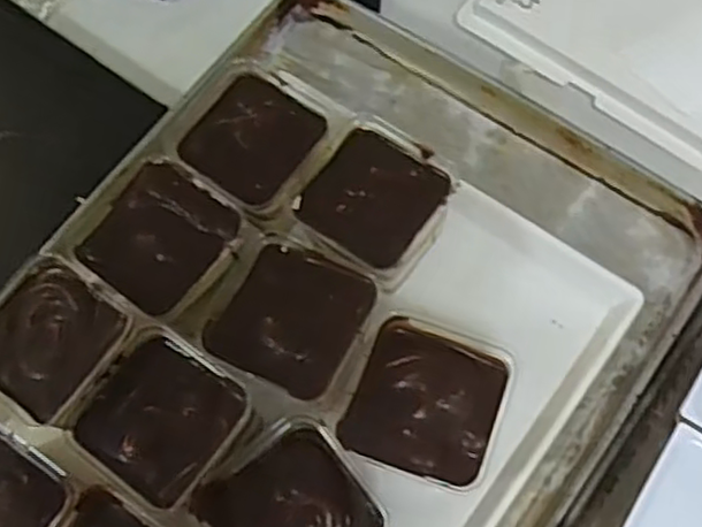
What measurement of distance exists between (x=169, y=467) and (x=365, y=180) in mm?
220

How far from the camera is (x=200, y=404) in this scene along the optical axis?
481 mm

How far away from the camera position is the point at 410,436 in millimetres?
459

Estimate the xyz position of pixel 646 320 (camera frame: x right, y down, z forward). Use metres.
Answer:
(0.208, 0.040, 0.540)

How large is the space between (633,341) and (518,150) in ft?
0.56

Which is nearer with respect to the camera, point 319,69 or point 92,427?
point 92,427

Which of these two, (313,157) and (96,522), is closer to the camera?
(96,522)

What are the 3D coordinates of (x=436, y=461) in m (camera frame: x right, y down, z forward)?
(0.051, 0.117, 0.455)

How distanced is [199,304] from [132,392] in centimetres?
6.7

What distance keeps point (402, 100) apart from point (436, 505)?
1.022ft

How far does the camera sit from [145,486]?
461 millimetres

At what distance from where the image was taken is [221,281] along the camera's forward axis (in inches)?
19.84

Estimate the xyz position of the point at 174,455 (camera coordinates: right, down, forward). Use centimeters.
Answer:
(-10.6, 11.6, 47.7)

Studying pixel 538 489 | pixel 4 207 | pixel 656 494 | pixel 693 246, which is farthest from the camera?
pixel 4 207

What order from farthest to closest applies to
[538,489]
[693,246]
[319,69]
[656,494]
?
[319,69] → [693,246] → [538,489] → [656,494]

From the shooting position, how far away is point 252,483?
0.46 meters

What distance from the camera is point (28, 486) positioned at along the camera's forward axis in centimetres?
48.0

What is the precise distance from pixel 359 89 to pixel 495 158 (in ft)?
0.40

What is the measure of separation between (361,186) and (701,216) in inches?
9.51

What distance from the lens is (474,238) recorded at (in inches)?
21.75

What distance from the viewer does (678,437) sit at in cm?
45.4

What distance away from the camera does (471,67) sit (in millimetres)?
639
